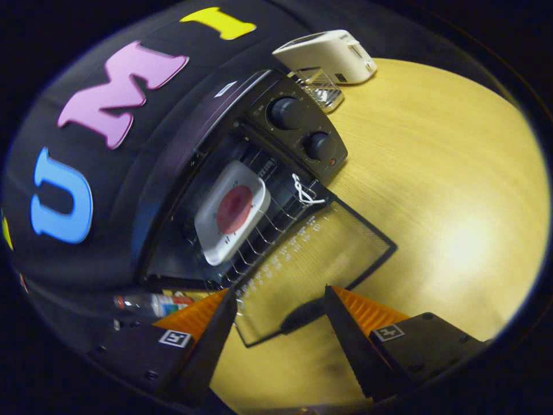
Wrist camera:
From the camera's viewpoint, the farther of the small bottle at [153, 302] and the spot at pixel [330, 333] is the small bottle at [153, 302].
Depth-wise, of the spot at pixel [344, 248] and the black toaster oven at [193, 173], the nearer is the black toaster oven at [193, 173].
The white square plate at [210, 231] appears at a camera distance of 12 inches.
From where the picture was taken, the spot at pixel [296, 234] is about 11 inches away.
The depth of the spot at pixel [371, 92] is 11 inches.
